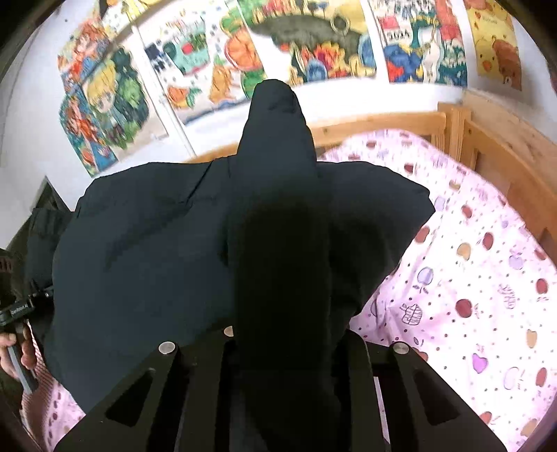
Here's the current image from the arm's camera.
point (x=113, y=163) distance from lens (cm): 57.8
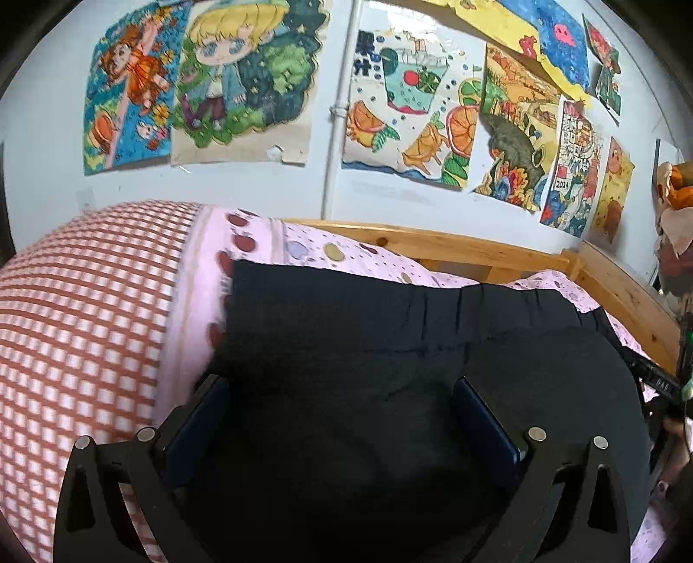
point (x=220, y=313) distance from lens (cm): 13.1
